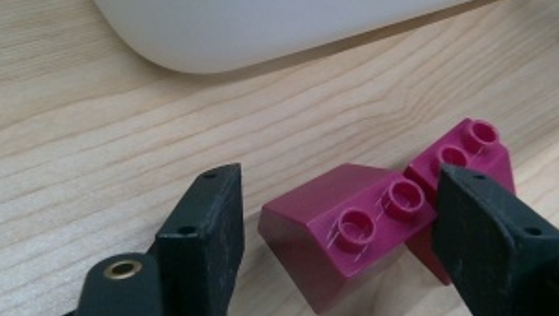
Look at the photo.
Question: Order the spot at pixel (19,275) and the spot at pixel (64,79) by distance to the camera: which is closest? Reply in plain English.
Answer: Of the spot at pixel (19,275) and the spot at pixel (64,79), the one in front from the camera's view is the spot at pixel (19,275).

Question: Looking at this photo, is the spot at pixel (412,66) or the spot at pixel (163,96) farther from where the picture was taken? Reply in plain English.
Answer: Between the spot at pixel (163,96) and the spot at pixel (412,66), the one that lies farther from the camera is the spot at pixel (412,66).

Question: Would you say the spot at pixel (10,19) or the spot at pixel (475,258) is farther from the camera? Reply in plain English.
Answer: From the camera's viewpoint, the farther of the spot at pixel (10,19) and the spot at pixel (475,258) is the spot at pixel (10,19).

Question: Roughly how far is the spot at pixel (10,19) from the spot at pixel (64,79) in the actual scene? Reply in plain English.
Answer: The distance from the spot at pixel (10,19) to the spot at pixel (64,79) is 3.8 cm.

